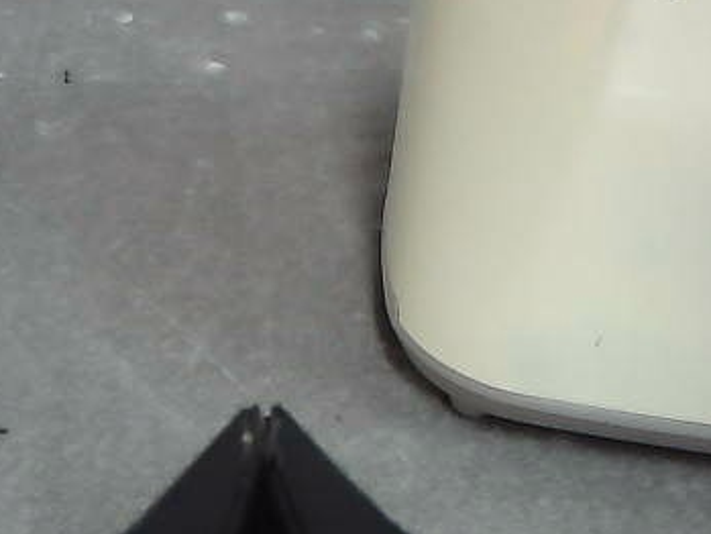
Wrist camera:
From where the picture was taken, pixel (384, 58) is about 19.8 inches away.
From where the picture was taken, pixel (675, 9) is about 7.7 inches away.
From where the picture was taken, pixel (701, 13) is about 7.7 inches away.
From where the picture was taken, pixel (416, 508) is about 10.2 inches away.
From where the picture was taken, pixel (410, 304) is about 10.9 inches away.
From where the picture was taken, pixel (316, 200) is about 15.0 inches away.
